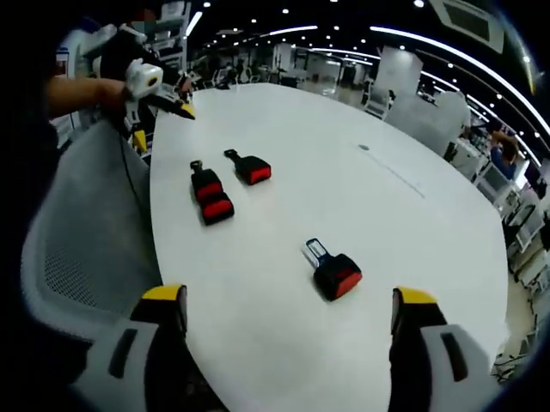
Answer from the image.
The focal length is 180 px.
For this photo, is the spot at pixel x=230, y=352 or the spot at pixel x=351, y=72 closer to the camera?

the spot at pixel x=230, y=352

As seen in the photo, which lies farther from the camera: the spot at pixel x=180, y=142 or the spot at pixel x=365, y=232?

the spot at pixel x=180, y=142

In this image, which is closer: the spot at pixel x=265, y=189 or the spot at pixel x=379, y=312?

the spot at pixel x=379, y=312

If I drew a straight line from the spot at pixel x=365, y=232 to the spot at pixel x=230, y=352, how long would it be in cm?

26.7 cm

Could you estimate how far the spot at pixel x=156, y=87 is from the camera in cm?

26.3 cm

